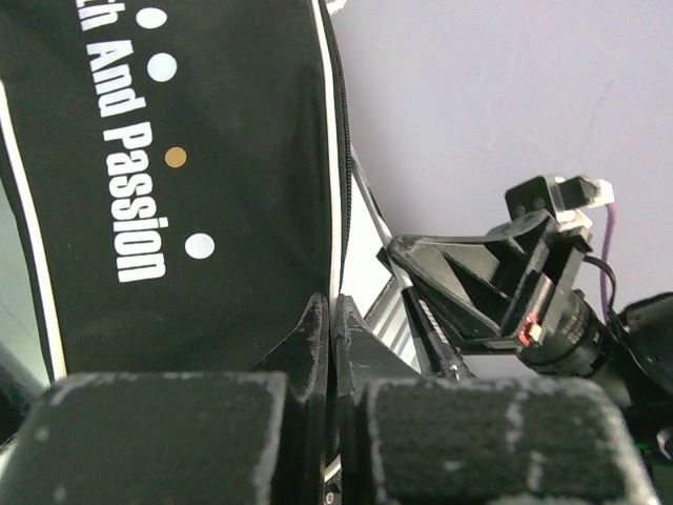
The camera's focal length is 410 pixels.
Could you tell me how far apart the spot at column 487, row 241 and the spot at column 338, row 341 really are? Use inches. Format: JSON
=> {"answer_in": 6.9}
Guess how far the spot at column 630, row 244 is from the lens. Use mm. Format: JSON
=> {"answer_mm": 528}
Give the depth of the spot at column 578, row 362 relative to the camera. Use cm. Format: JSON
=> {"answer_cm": 25.0}
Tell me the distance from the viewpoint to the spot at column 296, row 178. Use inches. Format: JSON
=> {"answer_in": 6.3}
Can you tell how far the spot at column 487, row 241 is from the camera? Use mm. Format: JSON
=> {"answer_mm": 248}
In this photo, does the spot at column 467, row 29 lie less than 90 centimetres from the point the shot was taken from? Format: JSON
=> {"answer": true}
